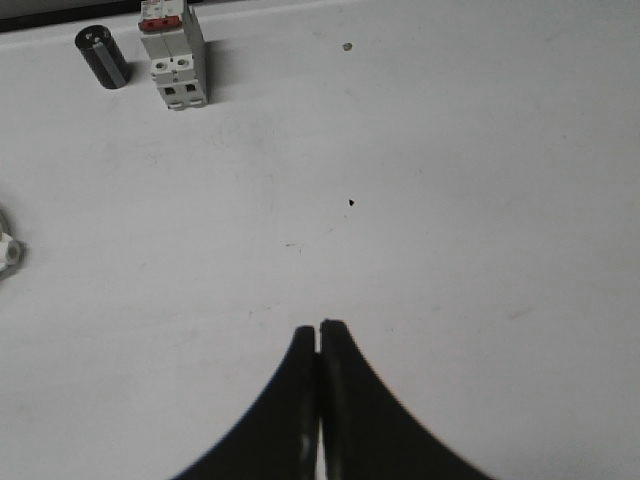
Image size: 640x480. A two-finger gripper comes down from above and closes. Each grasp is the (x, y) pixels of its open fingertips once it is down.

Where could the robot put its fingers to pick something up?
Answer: [[80, 77], [135, 52]]

